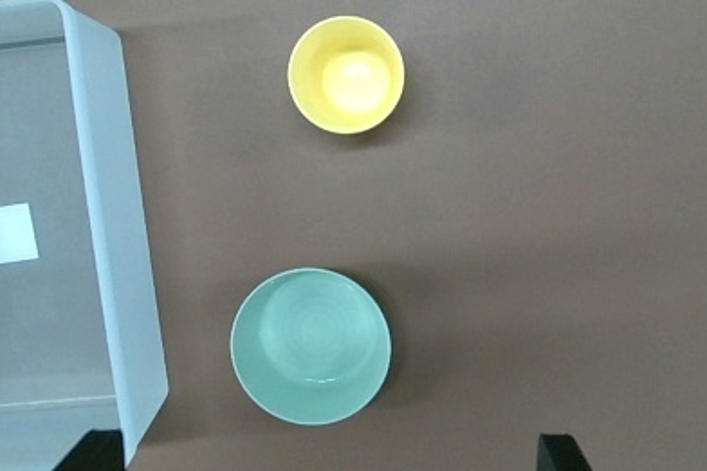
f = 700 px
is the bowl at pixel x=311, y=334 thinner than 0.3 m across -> yes
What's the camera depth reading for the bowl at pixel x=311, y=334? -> about 0.562 m
